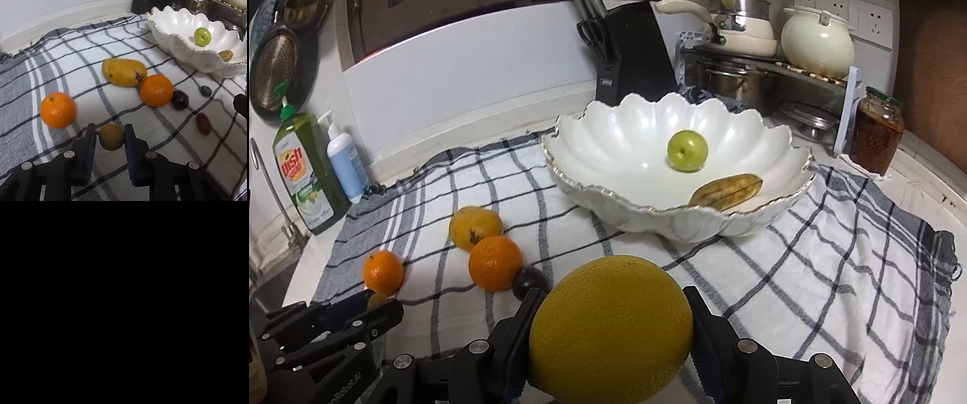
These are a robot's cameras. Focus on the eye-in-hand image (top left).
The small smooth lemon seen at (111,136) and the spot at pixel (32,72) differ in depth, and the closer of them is the small smooth lemon seen at (111,136).
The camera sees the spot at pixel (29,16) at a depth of 0.302 m.
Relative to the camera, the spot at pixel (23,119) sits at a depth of 0.173 m.
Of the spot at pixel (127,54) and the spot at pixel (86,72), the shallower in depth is the spot at pixel (86,72).
